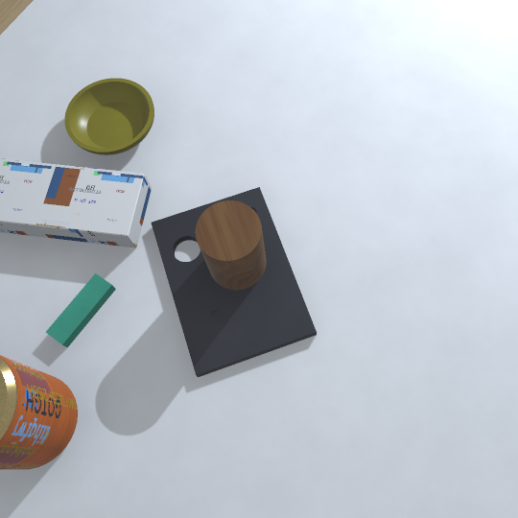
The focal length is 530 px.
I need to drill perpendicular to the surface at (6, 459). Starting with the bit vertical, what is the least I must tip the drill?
90 degrees
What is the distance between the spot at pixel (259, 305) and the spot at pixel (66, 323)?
0.164m
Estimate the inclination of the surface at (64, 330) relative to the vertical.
90 degrees
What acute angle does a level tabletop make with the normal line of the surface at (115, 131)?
90 degrees
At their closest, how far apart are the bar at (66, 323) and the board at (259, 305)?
0.047m
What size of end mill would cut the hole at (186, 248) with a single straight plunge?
0.025m
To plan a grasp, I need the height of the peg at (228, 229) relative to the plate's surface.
0.068m
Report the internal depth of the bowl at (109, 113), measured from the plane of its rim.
0.017m
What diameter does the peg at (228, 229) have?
0.051m
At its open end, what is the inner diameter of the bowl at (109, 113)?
0.079m
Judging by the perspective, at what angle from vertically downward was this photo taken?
22 degrees
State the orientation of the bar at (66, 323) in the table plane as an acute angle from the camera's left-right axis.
55 degrees
